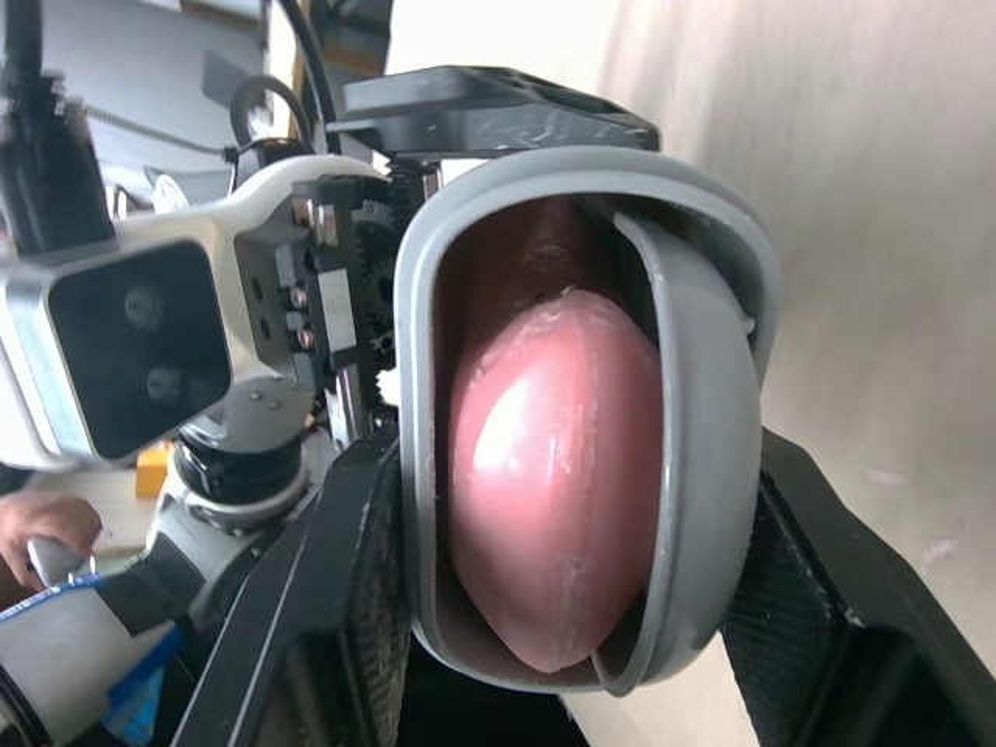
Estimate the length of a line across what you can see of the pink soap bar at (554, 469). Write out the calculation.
Physical span: about 4.2 cm
Opposite edges: (548, 673), (560, 293)
Span in the image = sqrt((560 - 548)^2 + (673 - 293)^2) = 380 px
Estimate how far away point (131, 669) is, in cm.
27.3
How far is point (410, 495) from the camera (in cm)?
6.9
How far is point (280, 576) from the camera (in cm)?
6.2
